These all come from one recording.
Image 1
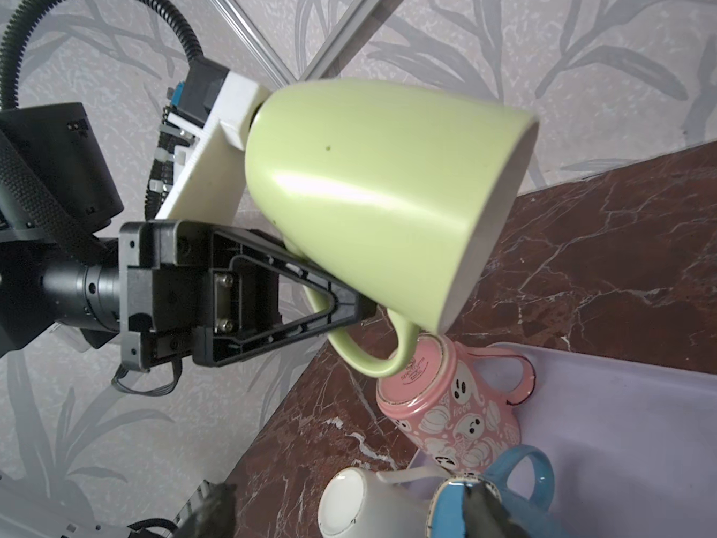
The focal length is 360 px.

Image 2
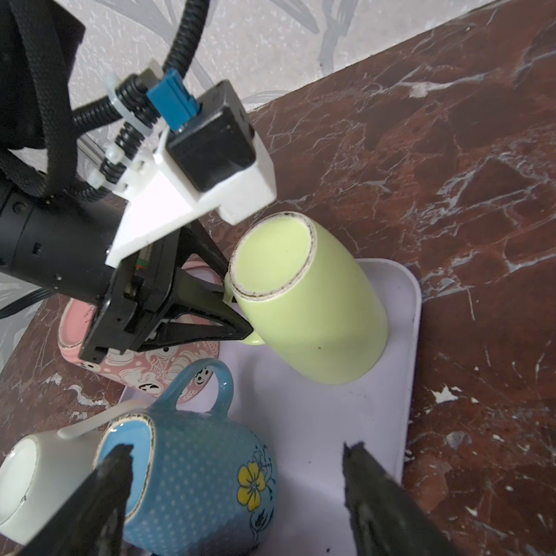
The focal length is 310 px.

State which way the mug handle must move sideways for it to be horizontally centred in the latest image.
Right
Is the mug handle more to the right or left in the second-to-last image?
Right
